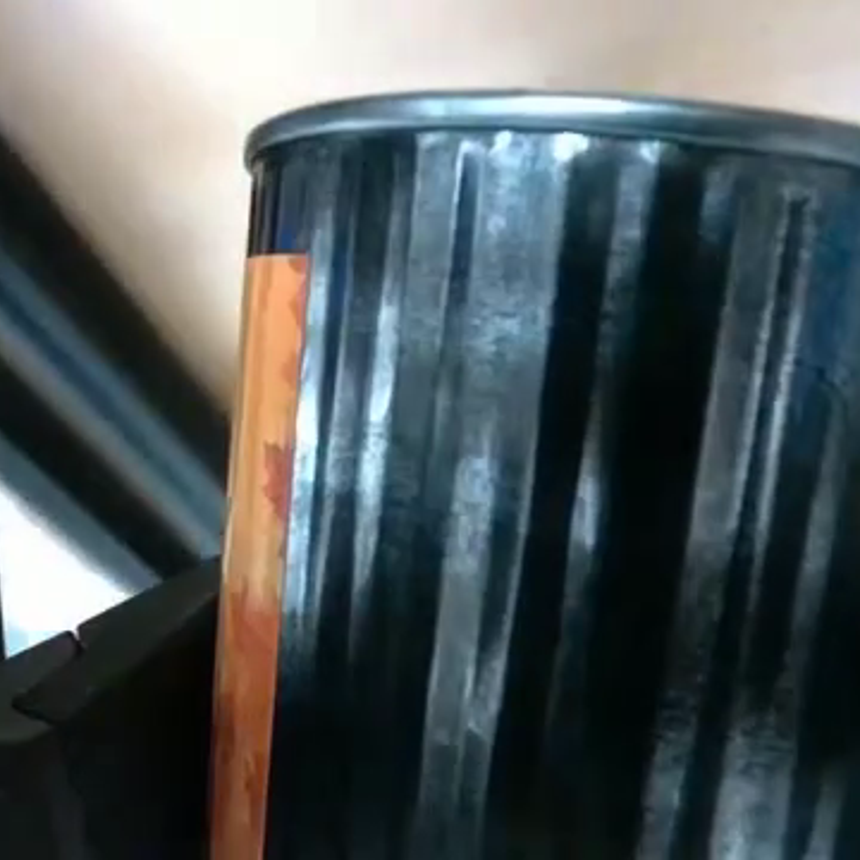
How far must I translate sideways so my jaws align with the orange label? A rough figure will do.

3 cm left

In the wrist cam view, is the orange label up or down from where the gripper points, and by how much? A rough figure will do.

5 cm up

